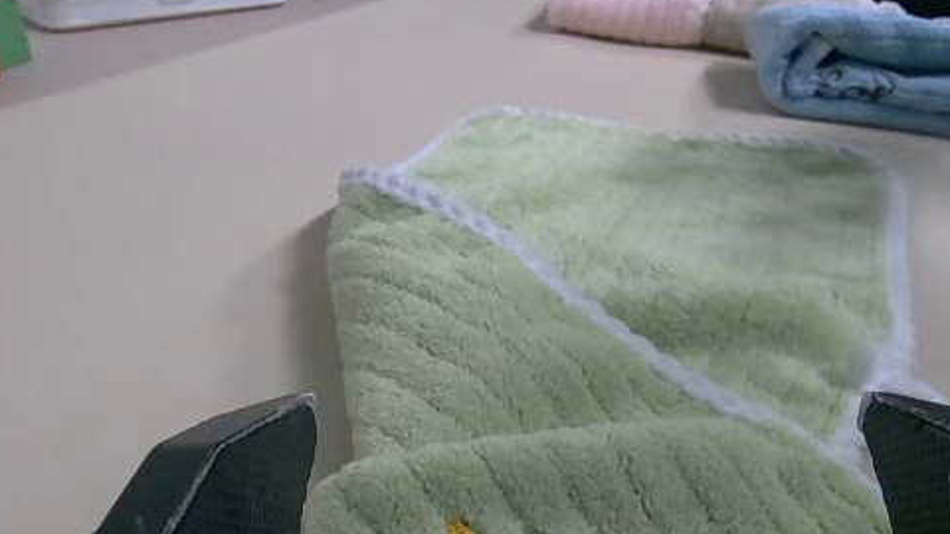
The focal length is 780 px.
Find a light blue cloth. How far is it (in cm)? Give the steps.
Position in the image: (881, 68)
Opposite edges: (875, 125), (891, 11)
Size in the image = sqrt((891 - 875)^2 + (125 - 11)^2) = 115 px
Actual size ≈ 6.4 cm
Depth = focal length * actual size / size in the image = 780 * 6.4 / 115 = 43.4 cm
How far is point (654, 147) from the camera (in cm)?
39.7
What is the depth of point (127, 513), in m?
0.067
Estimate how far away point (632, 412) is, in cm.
20.5
